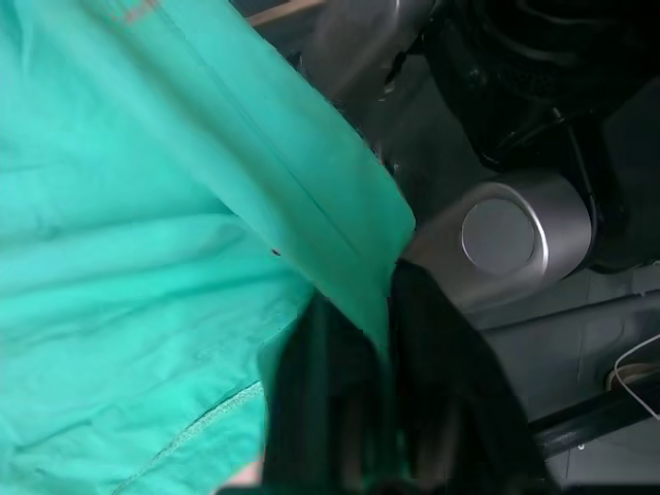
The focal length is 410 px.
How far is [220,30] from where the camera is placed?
85 mm

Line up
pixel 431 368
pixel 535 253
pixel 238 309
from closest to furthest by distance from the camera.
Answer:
pixel 431 368
pixel 238 309
pixel 535 253

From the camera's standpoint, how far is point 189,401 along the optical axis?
12.4 cm

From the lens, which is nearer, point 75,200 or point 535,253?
point 75,200

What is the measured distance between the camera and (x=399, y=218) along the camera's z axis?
0.080 metres

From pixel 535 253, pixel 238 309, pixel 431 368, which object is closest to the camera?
pixel 431 368

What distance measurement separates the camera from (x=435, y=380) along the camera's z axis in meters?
0.061

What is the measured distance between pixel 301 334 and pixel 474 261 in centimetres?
25.6

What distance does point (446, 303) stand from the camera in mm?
70

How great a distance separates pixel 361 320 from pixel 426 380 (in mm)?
14

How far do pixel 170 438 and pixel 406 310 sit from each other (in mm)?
100

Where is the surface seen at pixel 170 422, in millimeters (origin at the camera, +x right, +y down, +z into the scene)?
(-49, 55, 127)

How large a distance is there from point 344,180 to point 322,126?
1.2 centimetres

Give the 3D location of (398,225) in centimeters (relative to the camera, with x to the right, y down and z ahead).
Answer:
(1.4, -0.4, 7.9)

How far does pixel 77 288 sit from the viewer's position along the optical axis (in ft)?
0.411

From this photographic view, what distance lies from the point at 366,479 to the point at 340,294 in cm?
2.9

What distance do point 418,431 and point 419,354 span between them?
0.042 feet

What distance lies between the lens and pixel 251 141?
81mm

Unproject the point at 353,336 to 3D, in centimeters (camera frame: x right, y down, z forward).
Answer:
(0.4, 1.5, 6.7)

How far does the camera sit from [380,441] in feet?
0.219

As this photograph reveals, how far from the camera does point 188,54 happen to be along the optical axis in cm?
8.6

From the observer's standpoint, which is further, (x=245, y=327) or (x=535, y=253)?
(x=535, y=253)
